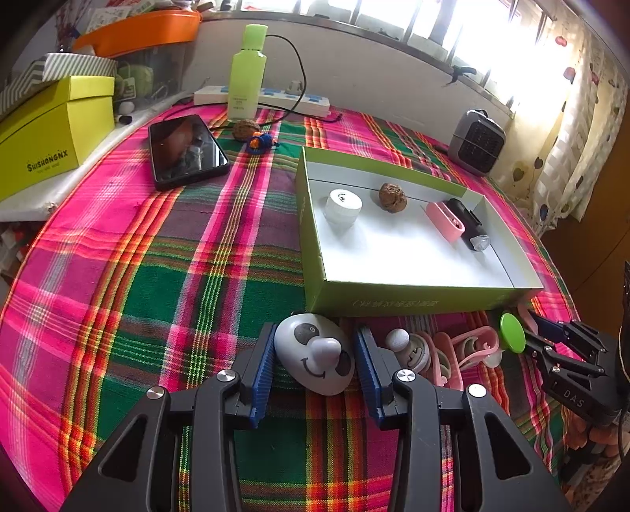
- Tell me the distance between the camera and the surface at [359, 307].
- 0.131m
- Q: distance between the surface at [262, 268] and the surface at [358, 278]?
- 0.064m
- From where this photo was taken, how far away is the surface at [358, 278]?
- 0.162m
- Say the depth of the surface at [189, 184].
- 0.188m
